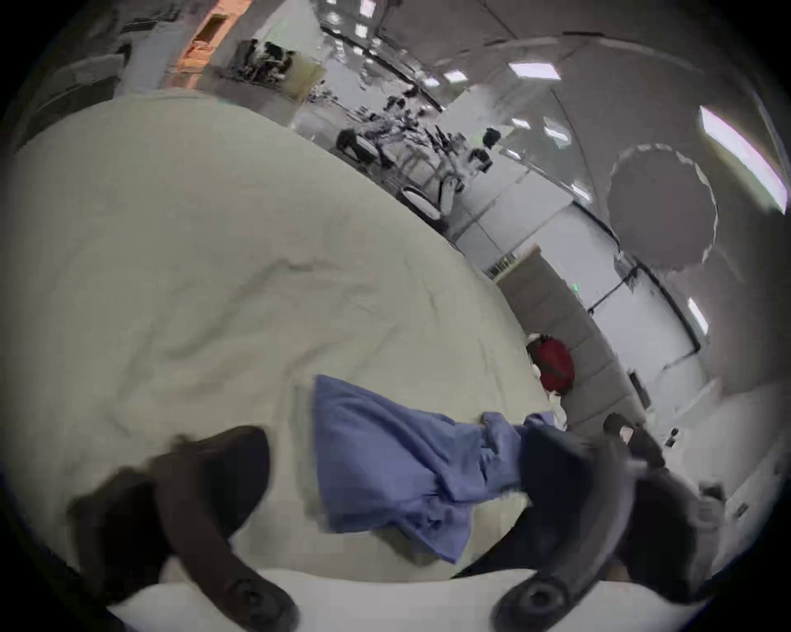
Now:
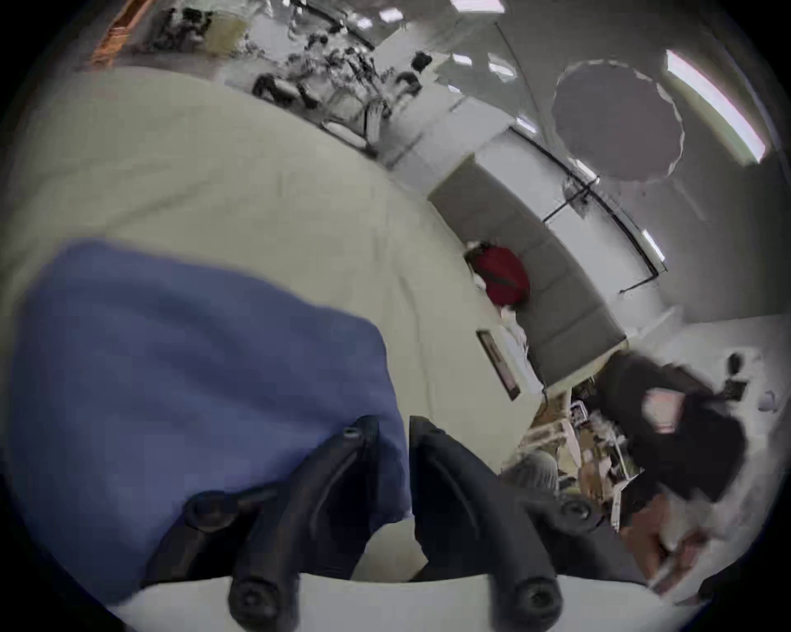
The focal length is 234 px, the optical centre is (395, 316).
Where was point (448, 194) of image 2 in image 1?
[516, 283]
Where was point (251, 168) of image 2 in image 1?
[415, 293]
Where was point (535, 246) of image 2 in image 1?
[583, 341]
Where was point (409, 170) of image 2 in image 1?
[475, 243]
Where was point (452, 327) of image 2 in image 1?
[520, 412]
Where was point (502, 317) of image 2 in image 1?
[550, 401]
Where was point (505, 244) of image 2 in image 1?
[559, 337]
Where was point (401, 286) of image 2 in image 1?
[496, 385]
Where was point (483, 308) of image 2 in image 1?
[537, 394]
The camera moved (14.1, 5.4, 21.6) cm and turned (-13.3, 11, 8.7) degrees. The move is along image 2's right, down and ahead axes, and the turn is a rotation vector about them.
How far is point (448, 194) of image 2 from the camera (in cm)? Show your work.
Match in image 1: (516, 283)
Lens distortion: too large to triangulate
Depth by eye ≈ 109.8 cm
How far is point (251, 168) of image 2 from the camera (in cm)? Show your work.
Match in image 1: (415, 293)
Lens distortion: too large to triangulate
Depth by eye ≈ 25.0 cm
